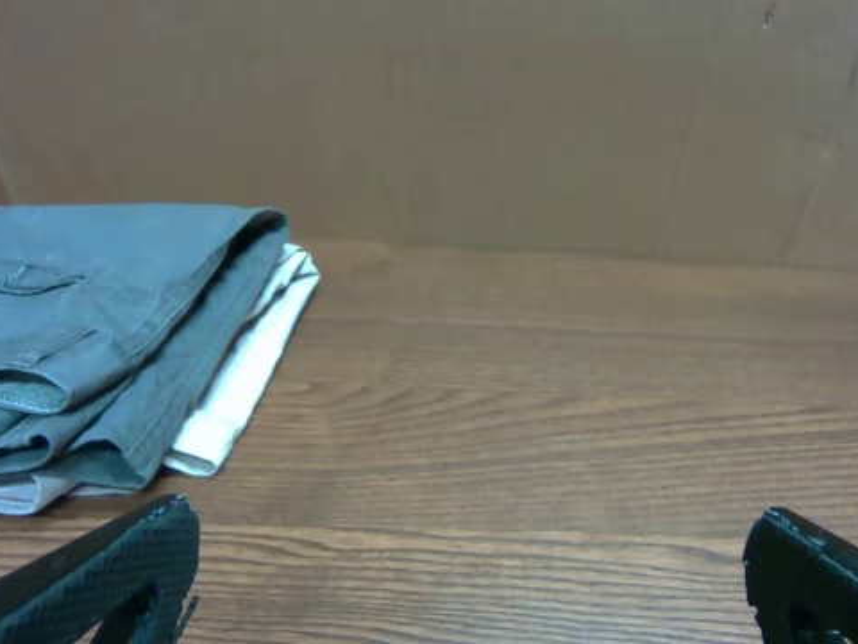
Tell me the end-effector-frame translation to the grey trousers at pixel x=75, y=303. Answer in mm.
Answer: left by 231, down by 62, forward by 230
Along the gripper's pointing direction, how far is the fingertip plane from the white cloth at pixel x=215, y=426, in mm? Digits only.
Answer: 203
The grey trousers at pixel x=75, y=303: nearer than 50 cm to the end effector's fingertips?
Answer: yes
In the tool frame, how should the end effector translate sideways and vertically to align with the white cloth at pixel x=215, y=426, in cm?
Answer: left by 15.1, down by 12.8
